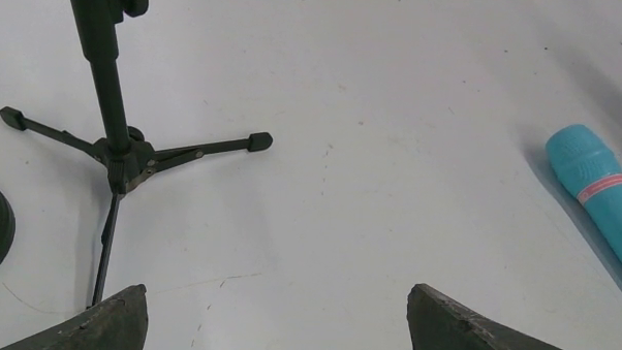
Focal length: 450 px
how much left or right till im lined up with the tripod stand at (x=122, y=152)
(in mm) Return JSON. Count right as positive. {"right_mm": -105}
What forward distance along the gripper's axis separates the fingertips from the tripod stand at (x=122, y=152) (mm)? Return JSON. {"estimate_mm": 157}
